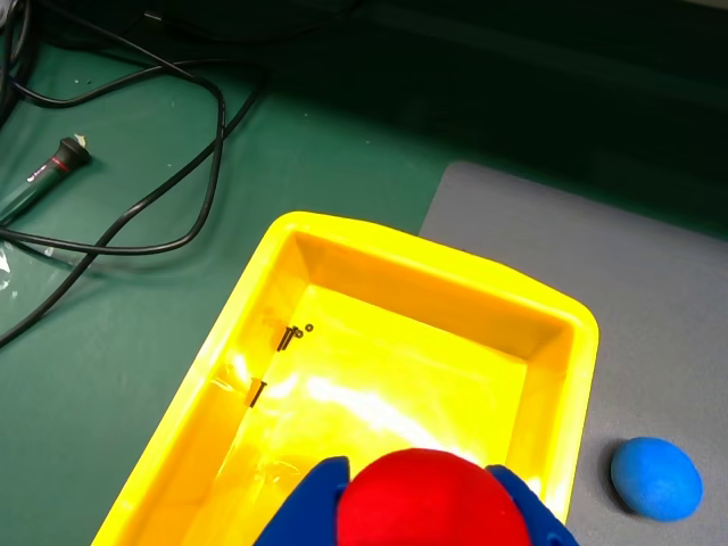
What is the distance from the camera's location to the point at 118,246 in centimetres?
23.3

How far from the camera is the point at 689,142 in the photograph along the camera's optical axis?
0.255 metres

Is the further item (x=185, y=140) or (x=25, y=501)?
(x=185, y=140)

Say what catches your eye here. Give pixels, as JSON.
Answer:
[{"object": "ball", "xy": [435, 501]}]

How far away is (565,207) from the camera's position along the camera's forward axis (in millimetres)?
241

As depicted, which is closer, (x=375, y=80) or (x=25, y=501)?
(x=25, y=501)

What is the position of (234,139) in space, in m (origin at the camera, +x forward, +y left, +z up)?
(0.268, 0.086, 0.094)

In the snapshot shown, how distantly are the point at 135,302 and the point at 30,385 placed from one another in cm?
6.6

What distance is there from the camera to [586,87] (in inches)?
10.85

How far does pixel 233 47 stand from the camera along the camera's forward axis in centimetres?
29.4

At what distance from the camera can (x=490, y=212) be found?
0.242 meters

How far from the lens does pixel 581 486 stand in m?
0.179

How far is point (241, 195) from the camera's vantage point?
0.249 metres

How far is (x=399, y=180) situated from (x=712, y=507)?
0.229 metres

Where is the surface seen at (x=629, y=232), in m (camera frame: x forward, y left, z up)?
(0.232, -0.157, 0.027)

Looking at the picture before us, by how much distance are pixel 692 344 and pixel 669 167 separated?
0.114 metres

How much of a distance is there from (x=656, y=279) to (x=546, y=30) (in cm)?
20.4

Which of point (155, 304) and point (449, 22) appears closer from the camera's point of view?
point (155, 304)
